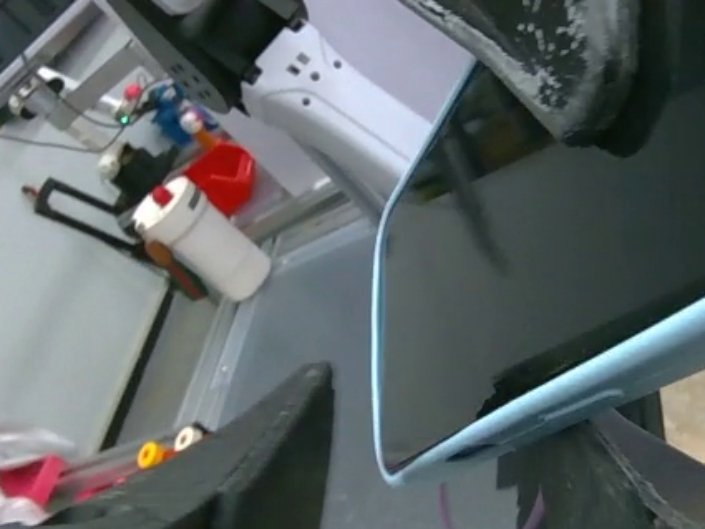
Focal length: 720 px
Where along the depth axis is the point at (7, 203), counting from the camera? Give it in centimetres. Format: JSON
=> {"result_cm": 286.2}
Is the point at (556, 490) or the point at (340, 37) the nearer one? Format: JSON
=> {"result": "point at (556, 490)"}
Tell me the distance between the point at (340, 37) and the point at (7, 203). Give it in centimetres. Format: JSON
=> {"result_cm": 248.3}
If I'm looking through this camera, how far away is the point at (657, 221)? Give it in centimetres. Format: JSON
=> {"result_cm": 8.2}
